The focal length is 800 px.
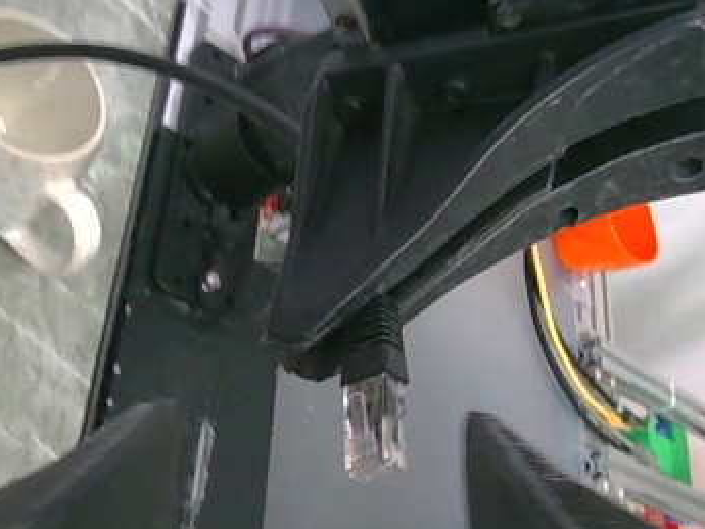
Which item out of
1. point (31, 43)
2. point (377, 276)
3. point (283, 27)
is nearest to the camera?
point (377, 276)

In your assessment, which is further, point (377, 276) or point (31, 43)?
point (31, 43)

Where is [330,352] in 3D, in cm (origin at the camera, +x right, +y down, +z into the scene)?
(-0.5, 2.1, 18.8)

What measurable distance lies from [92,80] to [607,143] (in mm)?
287

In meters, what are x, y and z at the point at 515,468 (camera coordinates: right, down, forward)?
(0.022, 0.028, 0.108)

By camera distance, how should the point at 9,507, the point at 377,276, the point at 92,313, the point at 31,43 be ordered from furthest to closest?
the point at 92,313 > the point at 31,43 > the point at 377,276 > the point at 9,507

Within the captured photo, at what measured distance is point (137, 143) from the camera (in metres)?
0.52

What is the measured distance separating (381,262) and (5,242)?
31.7cm

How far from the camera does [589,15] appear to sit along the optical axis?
19.2cm

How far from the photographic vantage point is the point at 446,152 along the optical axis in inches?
7.93

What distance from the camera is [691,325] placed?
5.003 feet

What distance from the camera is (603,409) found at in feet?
2.70

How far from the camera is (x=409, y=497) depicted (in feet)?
1.94

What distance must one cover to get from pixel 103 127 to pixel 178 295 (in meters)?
0.13

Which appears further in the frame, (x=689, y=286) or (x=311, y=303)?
(x=689, y=286)

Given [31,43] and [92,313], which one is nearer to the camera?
[31,43]

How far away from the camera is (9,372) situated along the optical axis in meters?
0.41

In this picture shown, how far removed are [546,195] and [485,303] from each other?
0.55 m

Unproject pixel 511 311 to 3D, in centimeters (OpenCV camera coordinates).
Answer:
(15.3, 4.6, 77.1)

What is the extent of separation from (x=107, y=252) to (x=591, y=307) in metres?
0.58

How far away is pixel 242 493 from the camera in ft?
1.59

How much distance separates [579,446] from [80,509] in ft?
2.46

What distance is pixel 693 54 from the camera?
184 mm
